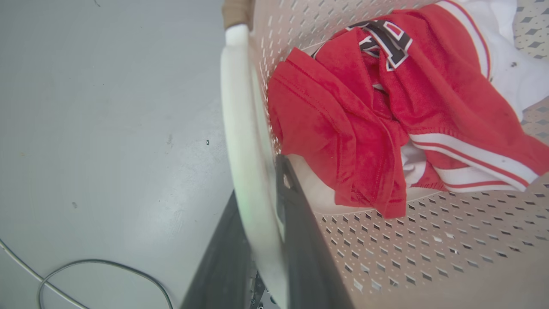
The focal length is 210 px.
Of the surface at (444, 84) and the surface at (384, 104), the more distant from the viewpoint is the surface at (384, 104).
Judging by eye, the red garment located at (365, 115) is 0.181 m from the camera.
The surface at (481, 158) and the red garment located at (365, 115) sit about 0.098 m from each other.
The range from the camera to the surface at (366, 127) is 0.185 m.
Along the camera's viewing axis, the surface at (481, 158) is 0.162 m out.
The Euclidean distance from the surface at (366, 127) to the surface at (410, 66) measures 0.063 m.
In the real scene, the surface at (444, 84) and the surface at (376, 120) are separated by 0.056 m, point to point.
